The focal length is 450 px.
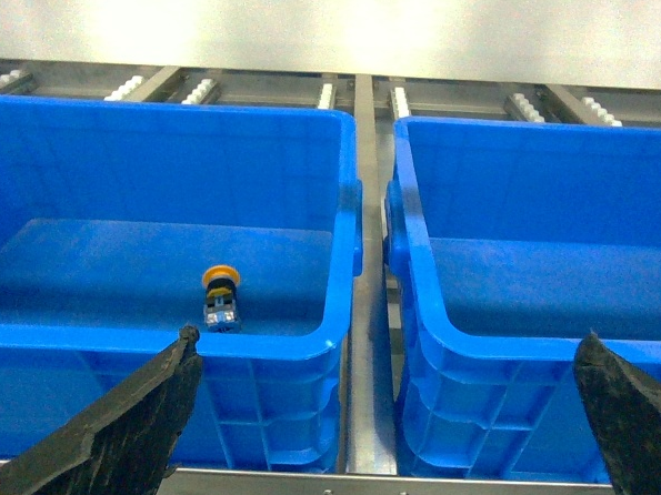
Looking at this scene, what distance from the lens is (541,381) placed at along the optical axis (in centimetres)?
24.5

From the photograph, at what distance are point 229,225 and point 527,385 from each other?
419mm

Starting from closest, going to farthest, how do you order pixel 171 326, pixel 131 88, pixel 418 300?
pixel 418 300 < pixel 171 326 < pixel 131 88

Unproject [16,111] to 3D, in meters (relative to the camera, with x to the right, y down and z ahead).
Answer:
(-0.337, -0.146, 0.491)

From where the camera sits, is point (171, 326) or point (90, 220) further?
point (90, 220)

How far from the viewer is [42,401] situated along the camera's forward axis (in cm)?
27.7

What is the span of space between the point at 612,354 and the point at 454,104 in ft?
3.596

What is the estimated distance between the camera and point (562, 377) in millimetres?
240

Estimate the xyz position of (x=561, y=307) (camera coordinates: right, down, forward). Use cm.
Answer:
(25.8, 6.8, 48.8)

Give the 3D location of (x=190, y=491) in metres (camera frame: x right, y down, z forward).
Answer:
(-0.107, 0.187, 0.343)

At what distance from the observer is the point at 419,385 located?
11.81 inches

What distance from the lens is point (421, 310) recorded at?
0.253m

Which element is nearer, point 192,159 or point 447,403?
point 447,403

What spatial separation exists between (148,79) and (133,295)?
2.612 ft

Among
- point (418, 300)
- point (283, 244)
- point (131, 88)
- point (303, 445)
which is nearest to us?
point (418, 300)

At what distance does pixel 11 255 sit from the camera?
1.763 ft

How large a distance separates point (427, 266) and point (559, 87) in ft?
3.211

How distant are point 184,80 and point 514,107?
0.786 m

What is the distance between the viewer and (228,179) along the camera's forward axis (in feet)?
1.744

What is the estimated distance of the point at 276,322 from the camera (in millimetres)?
463

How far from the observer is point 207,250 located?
1.781 ft

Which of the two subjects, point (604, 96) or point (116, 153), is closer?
point (116, 153)

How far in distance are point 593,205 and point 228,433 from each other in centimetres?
48.6
